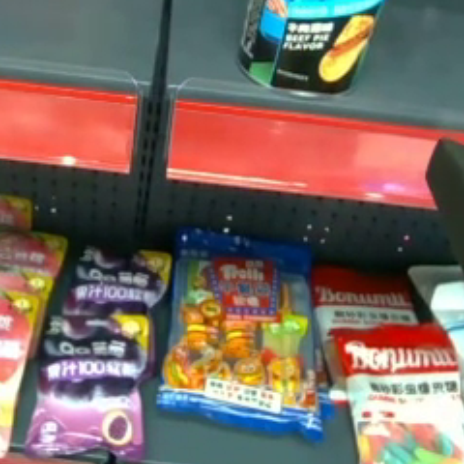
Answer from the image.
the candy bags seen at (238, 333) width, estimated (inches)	6.2
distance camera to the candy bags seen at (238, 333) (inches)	26.0
